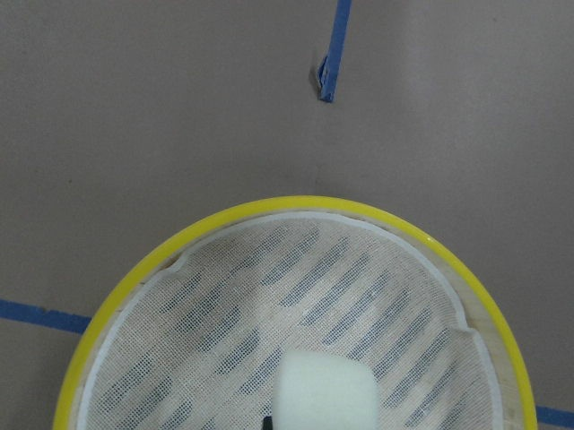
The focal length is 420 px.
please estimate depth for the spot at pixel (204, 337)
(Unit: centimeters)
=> 21.8 centimeters or so.
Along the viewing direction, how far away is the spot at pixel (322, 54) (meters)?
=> That's 0.289 meters.
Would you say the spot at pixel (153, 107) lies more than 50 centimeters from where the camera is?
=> No.
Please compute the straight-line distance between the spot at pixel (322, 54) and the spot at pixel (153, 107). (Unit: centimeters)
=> Around 12.0 centimeters, point to point.
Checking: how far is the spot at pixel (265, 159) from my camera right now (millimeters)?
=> The spot at pixel (265, 159) sits about 271 millimeters away.
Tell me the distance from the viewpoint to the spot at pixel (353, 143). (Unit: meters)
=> Roughly 0.281 meters.
